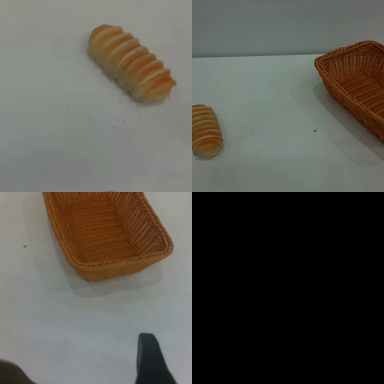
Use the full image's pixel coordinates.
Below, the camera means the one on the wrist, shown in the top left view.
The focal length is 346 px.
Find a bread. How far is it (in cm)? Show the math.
Pixel: (132, 64)
Endpoints: (93, 31), (166, 97)
Apparent size = sqrt((166 - 93)^2 + (97 - 31)^2) = 98 px
True size: about 14.6 cm
Distance from the camera = focal length * true size / apparent size = 346 * 14.6 / 98 = 51.5 cm
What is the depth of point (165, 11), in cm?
56.5
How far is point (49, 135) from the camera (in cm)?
47.6
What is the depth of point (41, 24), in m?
0.568
